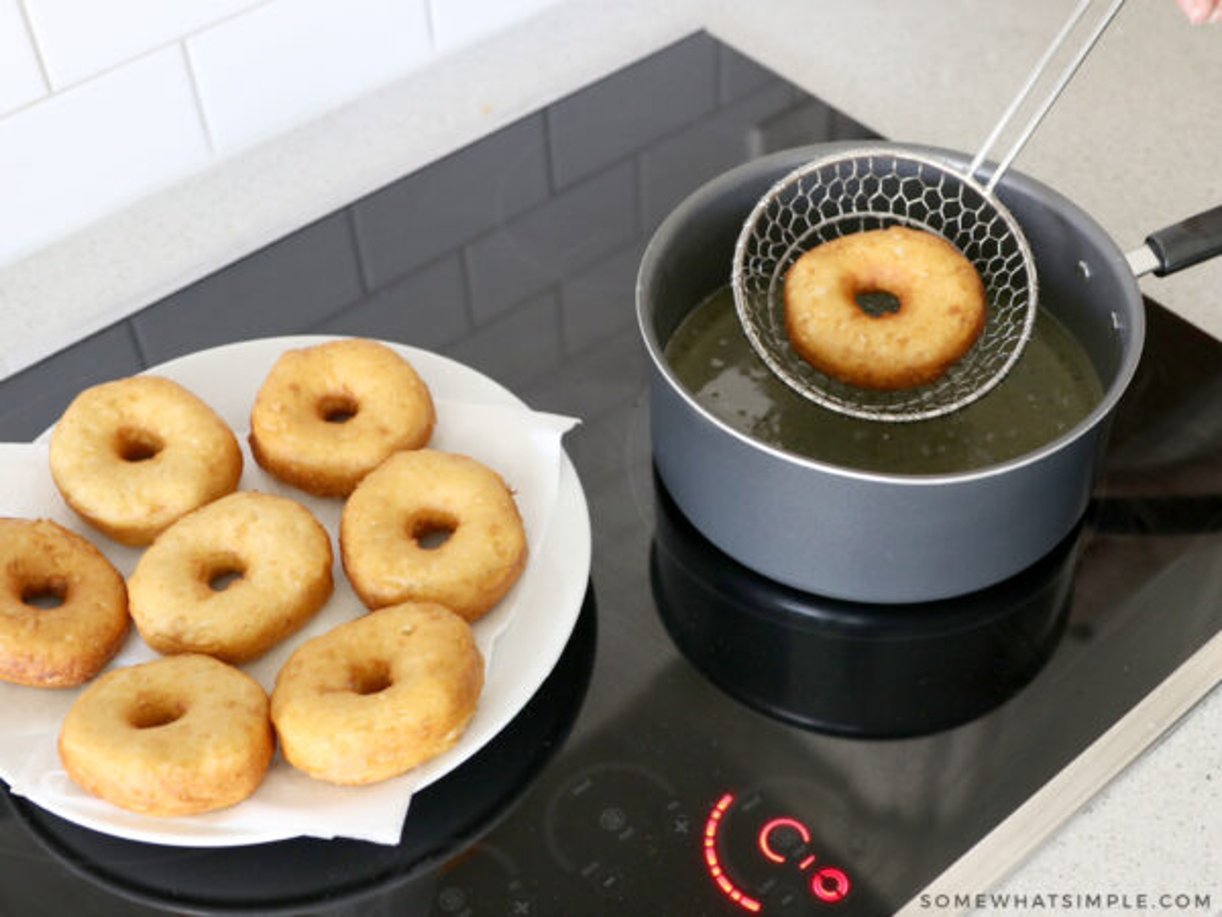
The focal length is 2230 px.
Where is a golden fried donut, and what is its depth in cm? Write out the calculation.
Position in the image: (170, 736)
Endpoints: (60, 744), (271, 732)
Size in the image = sqrt((271 - 60)^2 + (744 - 732)^2) = 211 px
Real size: about 7.7 cm
Distance = focal length * real size / size in the image = 2230 * 7.7 / 211 = 81.4 cm
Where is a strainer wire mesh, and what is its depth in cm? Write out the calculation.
Position in the image: (870, 208)
Endpoints: (744, 229), (1033, 310)
Size in the image = sqrt((1033 - 744)^2 + (310 - 229)^2) = 300 px
Real size: about 13.0 cm
Distance = focal length * real size / size in the image = 2230 * 13.0 / 300 = 96.6 cm
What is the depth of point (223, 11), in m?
1.055
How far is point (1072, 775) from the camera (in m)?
0.841
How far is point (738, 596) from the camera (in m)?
0.905
